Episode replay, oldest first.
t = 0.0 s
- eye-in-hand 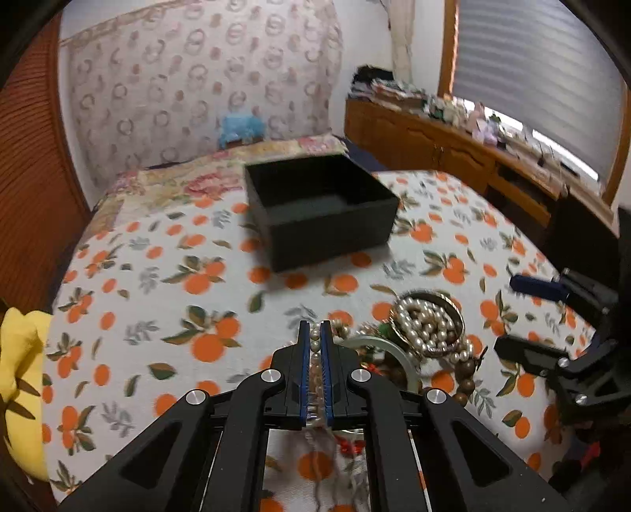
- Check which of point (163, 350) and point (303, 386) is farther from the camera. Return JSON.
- {"value": "point (163, 350)"}
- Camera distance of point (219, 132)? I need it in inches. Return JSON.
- {"value_in": 65.9}
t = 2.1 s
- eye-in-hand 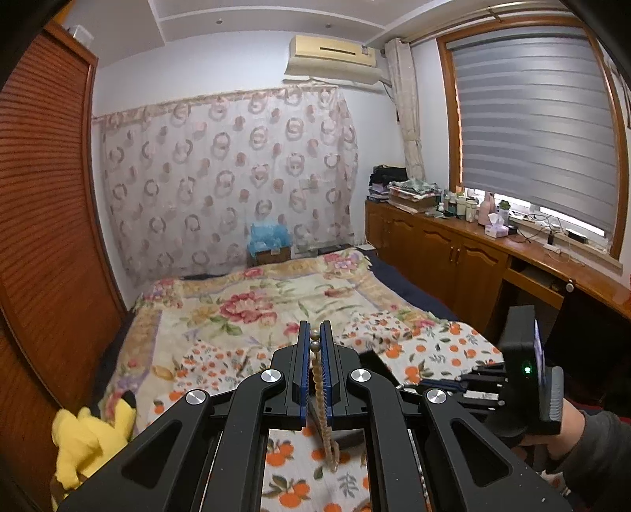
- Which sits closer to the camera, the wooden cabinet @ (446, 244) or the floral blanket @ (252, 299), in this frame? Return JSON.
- {"value": "floral blanket"}
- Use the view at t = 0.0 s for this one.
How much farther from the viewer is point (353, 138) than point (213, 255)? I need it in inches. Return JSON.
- {"value_in": 71.2}
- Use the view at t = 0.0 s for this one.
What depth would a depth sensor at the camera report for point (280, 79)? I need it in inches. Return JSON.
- {"value_in": 60.8}
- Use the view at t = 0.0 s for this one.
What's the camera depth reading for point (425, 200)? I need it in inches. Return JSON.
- {"value_in": 13.1}
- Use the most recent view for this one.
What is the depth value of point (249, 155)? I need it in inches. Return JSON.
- {"value_in": 71.9}
